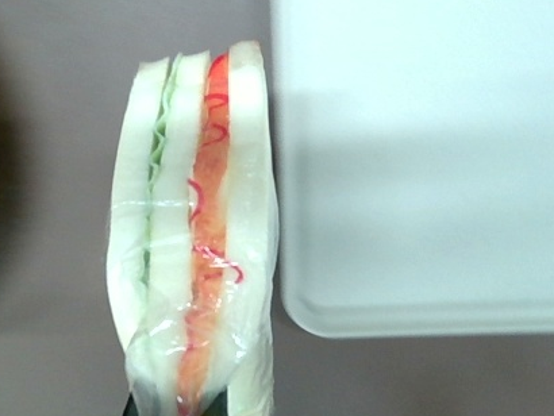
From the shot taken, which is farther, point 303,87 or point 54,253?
point 54,253

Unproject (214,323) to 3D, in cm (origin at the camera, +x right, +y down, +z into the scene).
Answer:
(-1.8, 3.2, 14.4)

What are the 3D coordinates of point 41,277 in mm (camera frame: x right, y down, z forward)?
(-170, 50, 362)

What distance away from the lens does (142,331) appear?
0.469 feet

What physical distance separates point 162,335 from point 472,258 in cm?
27.7

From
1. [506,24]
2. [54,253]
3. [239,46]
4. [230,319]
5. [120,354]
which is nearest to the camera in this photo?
[230,319]

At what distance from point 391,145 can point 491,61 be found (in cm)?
7.4

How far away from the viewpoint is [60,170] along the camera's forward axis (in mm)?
339

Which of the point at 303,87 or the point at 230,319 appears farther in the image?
the point at 303,87

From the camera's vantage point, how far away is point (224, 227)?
155 millimetres

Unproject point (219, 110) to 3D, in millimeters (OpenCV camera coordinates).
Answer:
(-20, -33, 177)

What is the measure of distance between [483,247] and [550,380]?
121 mm

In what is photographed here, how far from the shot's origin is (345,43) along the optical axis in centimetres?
32.3

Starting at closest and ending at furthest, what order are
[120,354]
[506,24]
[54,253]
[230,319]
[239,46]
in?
[230,319]
[239,46]
[506,24]
[54,253]
[120,354]

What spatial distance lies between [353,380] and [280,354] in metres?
0.058

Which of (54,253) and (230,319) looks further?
(54,253)

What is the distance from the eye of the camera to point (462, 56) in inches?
12.89

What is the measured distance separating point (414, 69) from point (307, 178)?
9.2 cm

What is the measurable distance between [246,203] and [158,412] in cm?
6.5

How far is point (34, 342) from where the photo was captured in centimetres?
37.7

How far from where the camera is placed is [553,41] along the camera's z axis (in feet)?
1.074

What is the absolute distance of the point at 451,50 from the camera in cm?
32.6

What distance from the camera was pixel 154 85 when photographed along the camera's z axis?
0.188m
